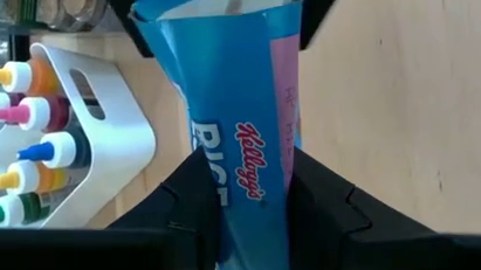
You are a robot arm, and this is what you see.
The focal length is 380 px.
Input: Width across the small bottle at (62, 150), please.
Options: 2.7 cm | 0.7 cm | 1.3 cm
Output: 2.7 cm
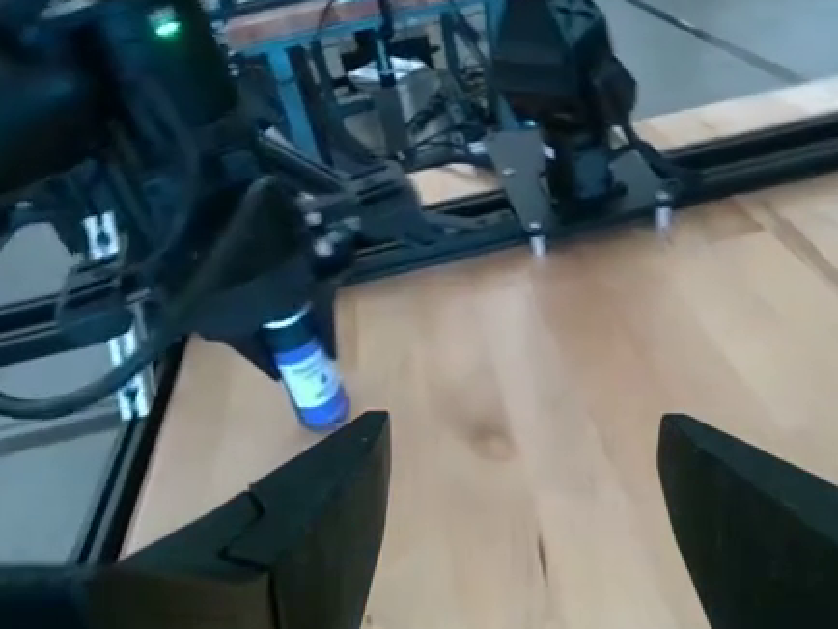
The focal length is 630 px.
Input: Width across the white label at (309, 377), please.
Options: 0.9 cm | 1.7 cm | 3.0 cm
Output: 3.0 cm
